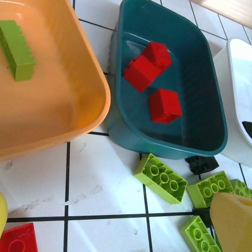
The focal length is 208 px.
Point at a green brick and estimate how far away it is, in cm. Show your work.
Pixel: (15, 49)
Opposite edges: (3, 20), (29, 79)
Apparent span = sqrt((29 - 3)^2 + (79 - 20)^2) = 64 px
True span: about 7.2 cm
Distance from the camera = focal length * true span / apparent span = 208 * 7.2 / 64 = 23.4 cm
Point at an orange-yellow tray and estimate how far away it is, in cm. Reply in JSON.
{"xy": [69, 104], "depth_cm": 26.4}
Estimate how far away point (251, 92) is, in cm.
45.7
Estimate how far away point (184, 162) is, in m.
0.306
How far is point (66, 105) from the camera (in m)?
0.262
